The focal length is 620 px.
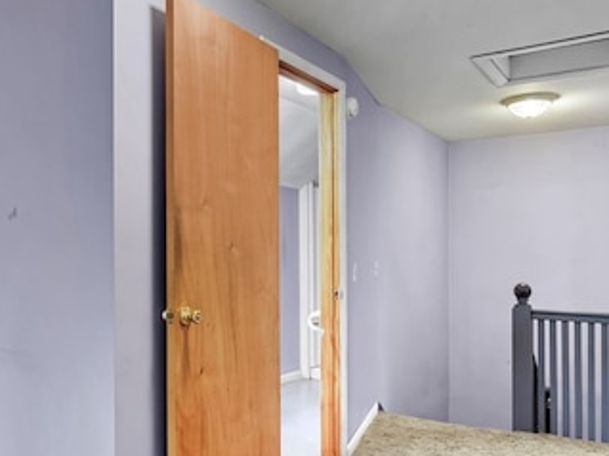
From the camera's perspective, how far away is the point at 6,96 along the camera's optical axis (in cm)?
233

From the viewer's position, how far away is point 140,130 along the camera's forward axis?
2.11 m

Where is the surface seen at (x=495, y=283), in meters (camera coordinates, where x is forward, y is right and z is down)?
(6.03, 1.70, 0.52)

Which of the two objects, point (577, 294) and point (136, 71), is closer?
point (136, 71)

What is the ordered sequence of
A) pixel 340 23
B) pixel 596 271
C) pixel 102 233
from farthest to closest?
pixel 596 271, pixel 340 23, pixel 102 233

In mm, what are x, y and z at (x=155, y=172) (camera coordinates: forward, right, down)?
(2169, -536, -198)

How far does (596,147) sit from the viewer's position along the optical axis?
5751 mm

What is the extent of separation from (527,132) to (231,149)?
163 inches

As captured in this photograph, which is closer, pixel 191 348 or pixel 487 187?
pixel 191 348

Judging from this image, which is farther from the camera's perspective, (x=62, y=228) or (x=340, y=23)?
(x=340, y=23)

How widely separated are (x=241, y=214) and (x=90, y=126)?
703mm

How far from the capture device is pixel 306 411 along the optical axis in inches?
181

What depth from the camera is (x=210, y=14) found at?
233 centimetres

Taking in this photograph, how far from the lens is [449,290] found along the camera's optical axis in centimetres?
618

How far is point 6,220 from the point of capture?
2287 mm

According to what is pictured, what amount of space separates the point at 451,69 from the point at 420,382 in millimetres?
2618

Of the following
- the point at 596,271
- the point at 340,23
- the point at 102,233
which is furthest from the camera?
the point at 596,271

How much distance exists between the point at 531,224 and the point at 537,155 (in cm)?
61

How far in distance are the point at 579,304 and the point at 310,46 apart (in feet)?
12.3

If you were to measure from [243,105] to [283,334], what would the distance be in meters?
3.66

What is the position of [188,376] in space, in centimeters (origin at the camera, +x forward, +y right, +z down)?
(213, -42, 53)

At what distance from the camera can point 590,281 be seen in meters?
5.73

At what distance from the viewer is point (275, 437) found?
104 inches
